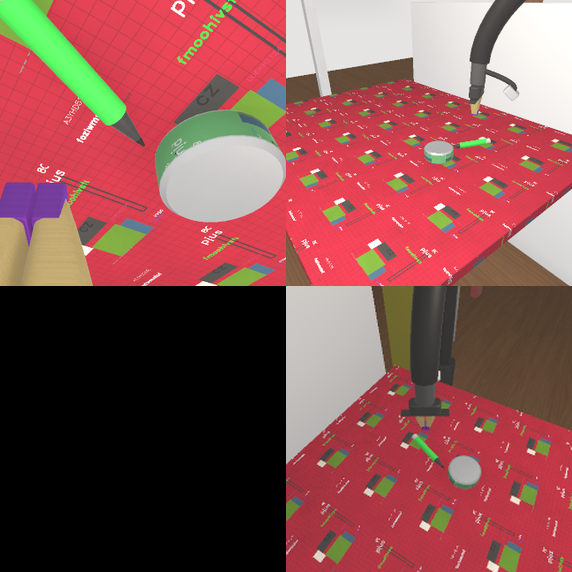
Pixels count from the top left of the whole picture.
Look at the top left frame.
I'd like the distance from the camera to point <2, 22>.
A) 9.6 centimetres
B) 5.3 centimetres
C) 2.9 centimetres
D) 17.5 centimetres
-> D
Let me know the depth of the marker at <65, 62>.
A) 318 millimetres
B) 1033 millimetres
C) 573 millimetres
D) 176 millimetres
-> D
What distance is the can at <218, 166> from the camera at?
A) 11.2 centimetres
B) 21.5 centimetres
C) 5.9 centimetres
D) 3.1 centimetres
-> B
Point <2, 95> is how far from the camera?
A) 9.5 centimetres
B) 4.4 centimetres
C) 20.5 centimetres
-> C
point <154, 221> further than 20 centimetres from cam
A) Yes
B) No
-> A
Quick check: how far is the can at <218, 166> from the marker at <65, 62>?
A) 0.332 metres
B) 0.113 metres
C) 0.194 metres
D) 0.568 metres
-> B
